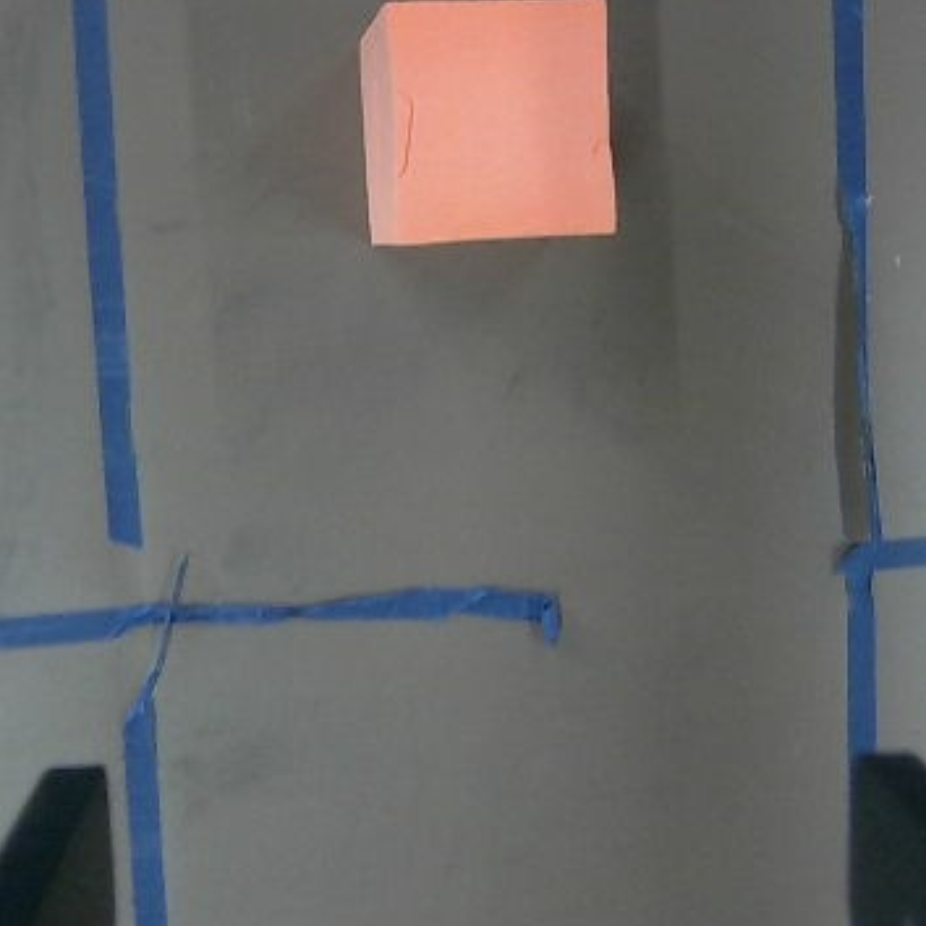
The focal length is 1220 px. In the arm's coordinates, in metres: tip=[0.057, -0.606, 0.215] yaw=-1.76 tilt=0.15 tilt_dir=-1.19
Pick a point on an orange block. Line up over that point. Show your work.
Orange block: at (485, 95)
Going straight down, the gripper lands at: (338, 520)
Gap right in the picture: about 0.036 m
Gap up in the picture: about 0.120 m
Picture right, in the arm's axes = (cos(yaw), sin(yaw)) = (cos(-1.76), sin(-1.76)) = (-0.188, -0.982)
Picture up, in the arm's axes = (-sin(yaw), cos(yaw)) = (0.982, -0.188)
Move = gap right * picture right + gap up * picture up = 0.036 * (-0.188, -0.982) + 0.120 * (0.982, -0.188) = (0.111, -0.058) m
New position = tip + move = (0.057, -0.606) + (0.111, -0.058) = (0.168, -0.664) m
Length of the move = sqrt(0.111^2 + (-0.058)^2) = 0.125 m
Lined up before moving (within 0.02 m)? 0.125 >= 0.02, so no
